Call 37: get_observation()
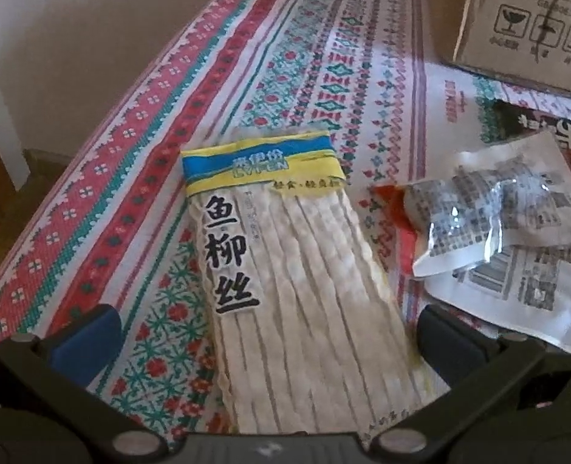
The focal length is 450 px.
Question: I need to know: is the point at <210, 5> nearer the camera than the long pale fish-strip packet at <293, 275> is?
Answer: no

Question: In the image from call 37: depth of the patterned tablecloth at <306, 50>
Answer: 26.1 cm

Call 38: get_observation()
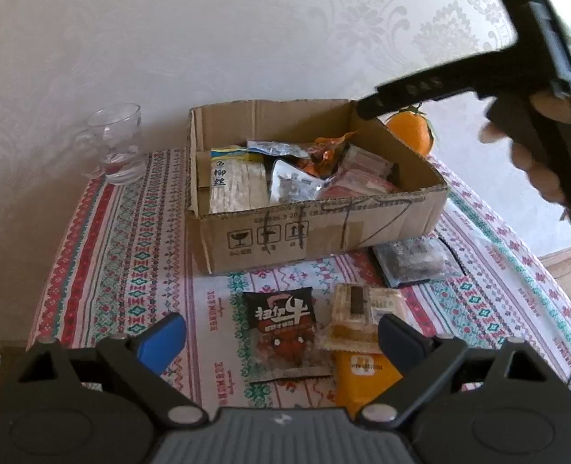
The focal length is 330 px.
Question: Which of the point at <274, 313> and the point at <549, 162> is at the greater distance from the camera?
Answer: the point at <274, 313>

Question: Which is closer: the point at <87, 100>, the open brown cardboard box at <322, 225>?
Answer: the open brown cardboard box at <322, 225>

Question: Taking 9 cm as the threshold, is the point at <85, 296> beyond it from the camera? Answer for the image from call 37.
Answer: yes

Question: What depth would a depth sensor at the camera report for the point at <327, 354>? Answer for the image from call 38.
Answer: 22.6 cm

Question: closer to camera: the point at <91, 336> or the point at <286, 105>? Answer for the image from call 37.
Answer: the point at <91, 336>

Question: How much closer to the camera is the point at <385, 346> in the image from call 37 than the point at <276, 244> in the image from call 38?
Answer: 14.6 cm

